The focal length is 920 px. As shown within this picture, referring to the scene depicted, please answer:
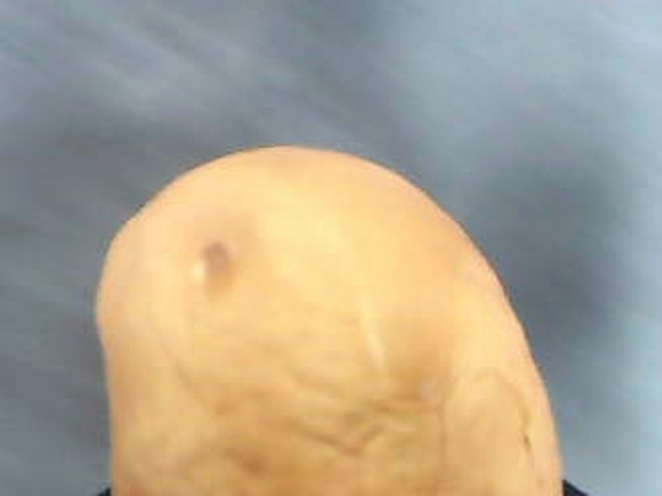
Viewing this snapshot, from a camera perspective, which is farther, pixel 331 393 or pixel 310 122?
pixel 310 122

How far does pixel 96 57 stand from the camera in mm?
161

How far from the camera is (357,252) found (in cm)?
9.4

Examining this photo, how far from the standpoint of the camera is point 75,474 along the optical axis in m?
0.153

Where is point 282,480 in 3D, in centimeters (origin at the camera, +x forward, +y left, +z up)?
(8.9, 0.5, -2.3)

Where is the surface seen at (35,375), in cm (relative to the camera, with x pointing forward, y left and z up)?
(15.4, 5.0, -2.1)

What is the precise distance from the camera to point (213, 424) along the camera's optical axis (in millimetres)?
91

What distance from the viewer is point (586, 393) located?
16.5cm

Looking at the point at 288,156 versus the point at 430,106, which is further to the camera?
the point at 430,106

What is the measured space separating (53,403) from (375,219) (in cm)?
8.1

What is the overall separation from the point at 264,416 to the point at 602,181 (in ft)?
0.331

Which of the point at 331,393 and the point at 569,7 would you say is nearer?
the point at 331,393

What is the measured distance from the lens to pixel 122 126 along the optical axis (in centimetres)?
16.0

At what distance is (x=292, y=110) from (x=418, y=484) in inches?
3.48

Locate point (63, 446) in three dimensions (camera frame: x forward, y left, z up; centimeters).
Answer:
(15.3, 4.5, -3.3)

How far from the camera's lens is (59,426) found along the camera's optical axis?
0.504 feet

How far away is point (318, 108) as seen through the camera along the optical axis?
0.538 ft

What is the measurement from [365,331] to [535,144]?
0.289ft

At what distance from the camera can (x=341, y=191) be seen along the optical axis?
100mm

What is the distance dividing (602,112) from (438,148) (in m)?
0.031
